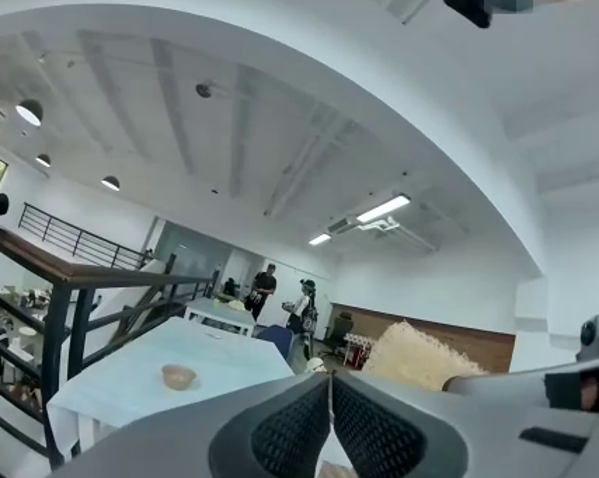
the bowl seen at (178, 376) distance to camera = 55 centimeters
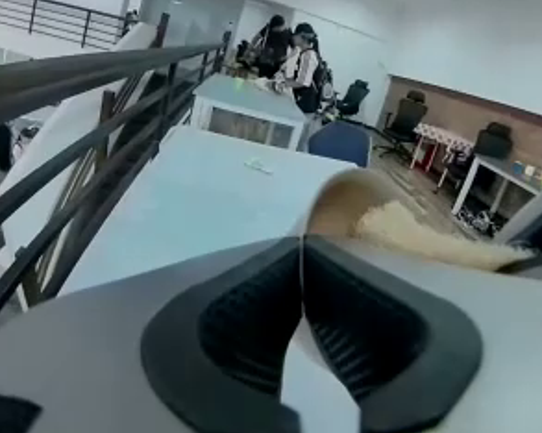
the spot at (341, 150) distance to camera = 167 centimeters
